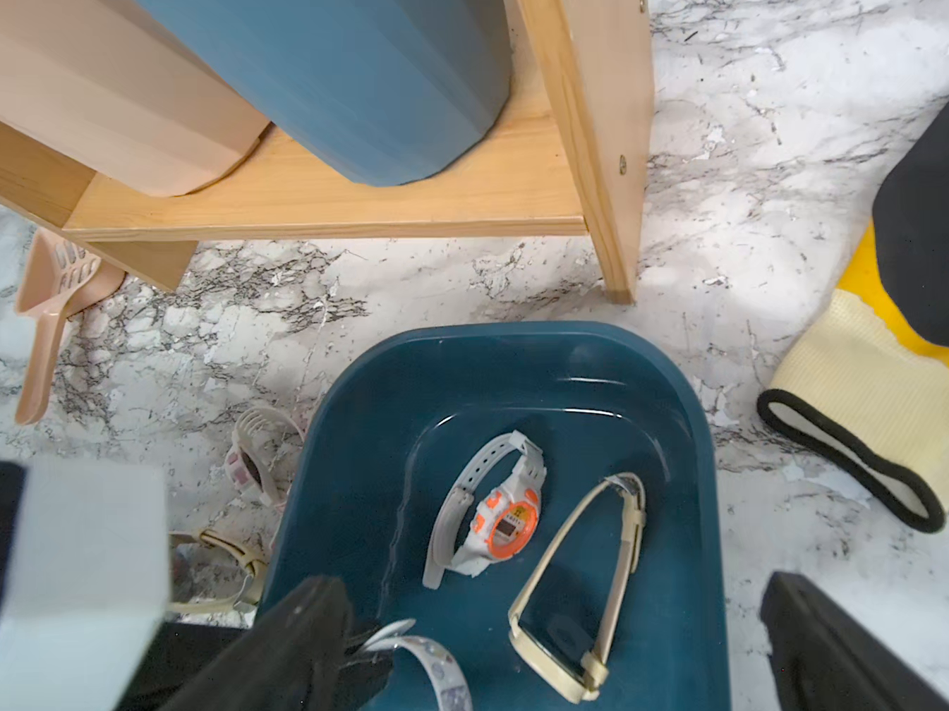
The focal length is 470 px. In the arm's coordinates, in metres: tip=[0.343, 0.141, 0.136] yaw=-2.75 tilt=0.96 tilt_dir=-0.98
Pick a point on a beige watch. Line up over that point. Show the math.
Beige watch: at (580, 688)
Going straight down, the gripper lands at: (613, 602)
Offset right in the image ~ -0.013 m
Offset up in the image ~ -0.026 m
Image right, in the arm's axes = (cos(yaw), sin(yaw)) = (cos(-2.75), sin(-2.75)) = (-0.924, -0.382)
Image up, in the arm's axes = (-sin(yaw), cos(yaw)) = (0.382, -0.924)
Move = offset right * image right + offset up * image up = -0.013 * (-0.924, -0.382) + (-0.026) * (0.382, -0.924) = (0.002, 0.029) m
New position = tip + move = (0.343, 0.141) + (0.002, 0.029) = (0.345, 0.170) m
Distance to move = sqrt(0.002**2 + 0.029**2) = 0.029 m
Already lined up (within 0.02 m)? 0.029 >= 0.02, so no
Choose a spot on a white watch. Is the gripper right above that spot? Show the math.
White watch: at (504, 520)
Going straight down, the gripper lands at: (613, 602)
Offset right in the image ~ -0.043 m
Offset up in the image ~ 0.029 m
Image right, in the arm's axes = (cos(yaw), sin(yaw)) = (cos(-2.75), sin(-2.75)) = (-0.924, -0.382)
Image up, in the arm's axes = (-sin(yaw), cos(yaw)) = (0.382, -0.924)
Move = offset right * image right + offset up * image up = -0.043 * (-0.924, -0.382) + 0.029 * (0.382, -0.924) = (0.051, -0.010) m
New position = tip + move = (0.343, 0.141) + (0.051, -0.010) = (0.394, 0.131) m
Distance to move = sqrt(0.051**2 + (-0.010)**2) = 0.052 m
Lined up (within 0.02 m)? 0.052 >= 0.02, so no
